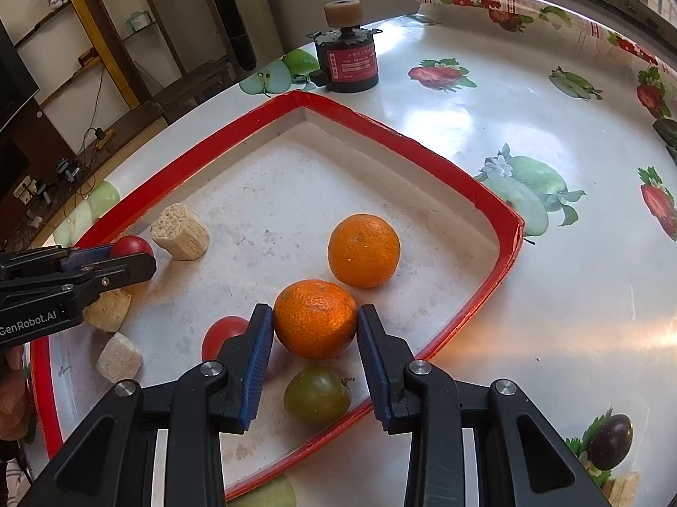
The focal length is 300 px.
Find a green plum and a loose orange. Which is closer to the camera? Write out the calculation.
Green plum: pixel (317, 394), depth ≈ 10.3 cm
Loose orange: pixel (364, 249), depth ≈ 12.7 cm
Compare the depths: 10.3 < 12.7
Closer: green plum
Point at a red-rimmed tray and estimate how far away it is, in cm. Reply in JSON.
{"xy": [406, 142], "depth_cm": 16.2}
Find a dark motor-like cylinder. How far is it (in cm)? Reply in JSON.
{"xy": [351, 67], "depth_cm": 24.2}
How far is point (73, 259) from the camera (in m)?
0.152
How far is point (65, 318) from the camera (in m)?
0.092
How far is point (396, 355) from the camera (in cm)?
8.6
